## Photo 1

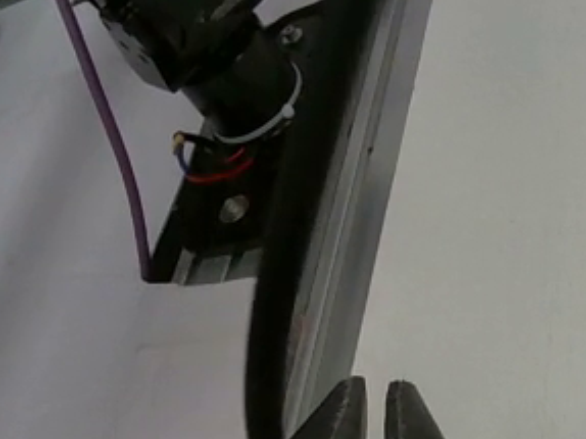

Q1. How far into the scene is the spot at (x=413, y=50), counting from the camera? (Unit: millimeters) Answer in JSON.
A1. {"value_mm": 513}

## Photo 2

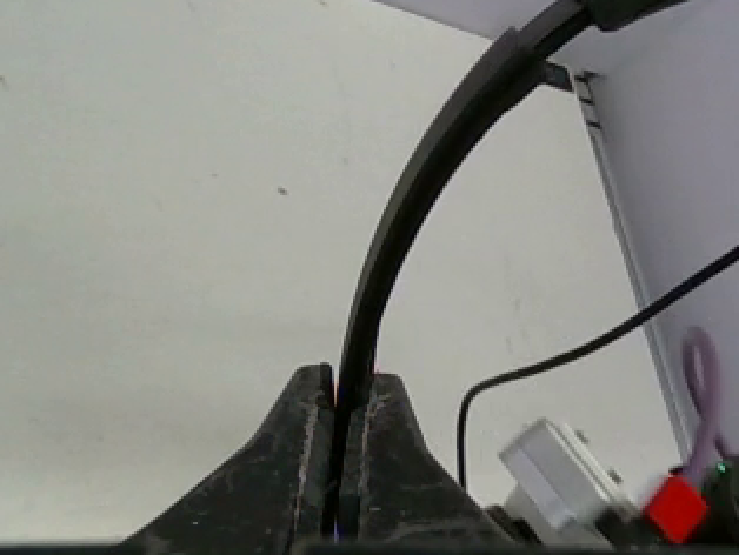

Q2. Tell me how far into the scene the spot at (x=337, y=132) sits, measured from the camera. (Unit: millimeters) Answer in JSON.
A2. {"value_mm": 752}

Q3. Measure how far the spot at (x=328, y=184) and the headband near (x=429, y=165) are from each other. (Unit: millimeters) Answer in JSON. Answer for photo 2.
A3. {"value_mm": 608}

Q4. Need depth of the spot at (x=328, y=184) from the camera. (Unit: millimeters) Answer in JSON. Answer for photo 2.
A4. {"value_mm": 723}

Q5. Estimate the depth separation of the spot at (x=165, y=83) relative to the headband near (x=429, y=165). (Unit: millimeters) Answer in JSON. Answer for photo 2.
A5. {"value_mm": 553}

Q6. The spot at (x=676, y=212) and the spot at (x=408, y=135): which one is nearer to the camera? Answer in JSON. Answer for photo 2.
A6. {"value": "spot at (x=408, y=135)"}

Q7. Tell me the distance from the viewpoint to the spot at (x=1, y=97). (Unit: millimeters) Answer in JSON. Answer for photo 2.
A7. {"value_mm": 592}

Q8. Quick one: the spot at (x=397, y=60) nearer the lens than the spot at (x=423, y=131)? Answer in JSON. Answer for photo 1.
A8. {"value": false}

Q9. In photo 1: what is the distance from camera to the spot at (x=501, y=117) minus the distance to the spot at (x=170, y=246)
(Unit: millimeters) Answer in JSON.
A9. {"value_mm": -89}

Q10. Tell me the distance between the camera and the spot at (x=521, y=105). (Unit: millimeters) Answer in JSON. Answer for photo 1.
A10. {"value_mm": 412}

